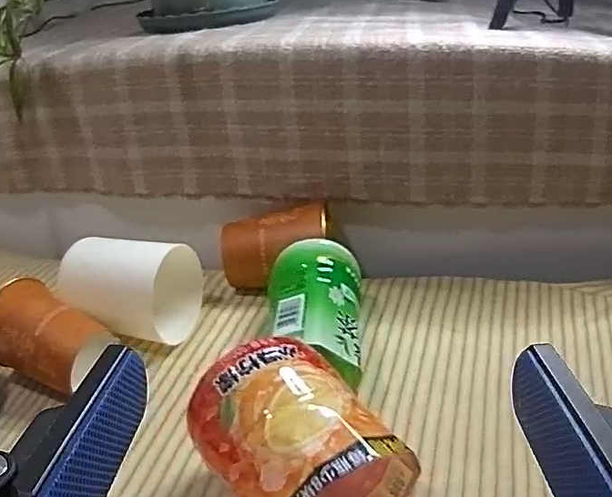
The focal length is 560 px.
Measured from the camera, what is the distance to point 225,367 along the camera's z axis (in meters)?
0.263

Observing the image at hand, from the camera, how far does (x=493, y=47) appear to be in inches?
14.45

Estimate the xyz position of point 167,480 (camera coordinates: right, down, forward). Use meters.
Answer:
(-0.080, 0.134, 0.298)

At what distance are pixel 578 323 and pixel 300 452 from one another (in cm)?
25.2

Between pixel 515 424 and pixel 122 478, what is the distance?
0.235 m

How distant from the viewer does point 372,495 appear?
8.96 inches

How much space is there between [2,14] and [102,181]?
18.3 centimetres

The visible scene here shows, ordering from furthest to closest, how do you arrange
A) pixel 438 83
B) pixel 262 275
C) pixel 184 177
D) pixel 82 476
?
pixel 184 177
pixel 262 275
pixel 438 83
pixel 82 476

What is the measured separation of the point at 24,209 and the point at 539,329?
500mm

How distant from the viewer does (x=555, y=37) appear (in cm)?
38.0

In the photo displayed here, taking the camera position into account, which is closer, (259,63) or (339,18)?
(259,63)

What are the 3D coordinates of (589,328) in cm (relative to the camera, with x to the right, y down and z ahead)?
(20.4, 6.1, 36.6)

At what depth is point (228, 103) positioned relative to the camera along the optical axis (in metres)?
0.426

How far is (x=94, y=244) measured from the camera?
15.67 inches

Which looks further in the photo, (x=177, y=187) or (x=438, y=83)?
(x=177, y=187)

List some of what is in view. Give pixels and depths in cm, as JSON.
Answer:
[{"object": "orange printed cup", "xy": [305, 452], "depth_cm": 22.1}]

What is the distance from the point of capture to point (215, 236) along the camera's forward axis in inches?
19.42

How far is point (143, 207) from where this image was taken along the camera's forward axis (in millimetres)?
499
